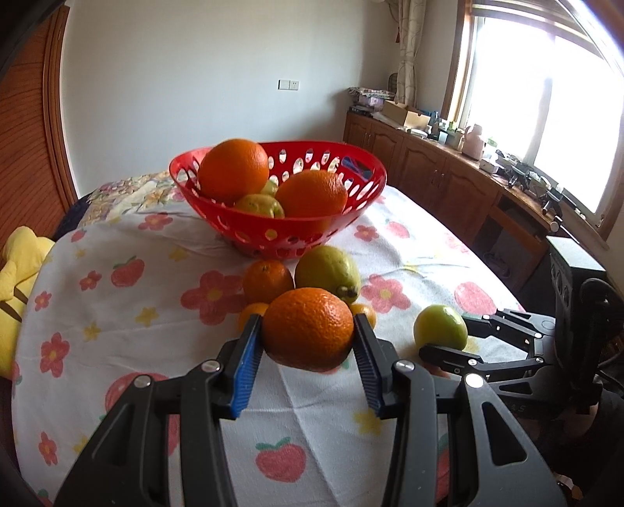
In this picture, how far from the camera is the spot at pixel (495, 229), in millimeters? Reply in plain English.
Answer: The distance between the camera and the spot at pixel (495, 229) comes out to 1143 mm.
the spot at pixel (284, 398) or the spot at pixel (358, 72) nearer to camera
Reply in plain English.
Answer: Comparing how far the spot at pixel (284, 398) and the spot at pixel (358, 72) are from the camera, the nearer is the spot at pixel (284, 398).
Between the spot at pixel (427, 389) and the spot at pixel (400, 78), how much farther out is the latter, in millimeters? Reply in plain English.
Answer: How much farther the spot at pixel (400, 78) is than the spot at pixel (427, 389) from the camera: 1410 mm.
